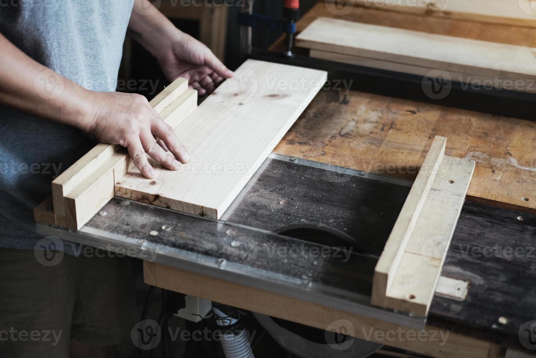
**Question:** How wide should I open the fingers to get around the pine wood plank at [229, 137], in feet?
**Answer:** 0.4

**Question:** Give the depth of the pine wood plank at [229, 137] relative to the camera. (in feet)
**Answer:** 4.3

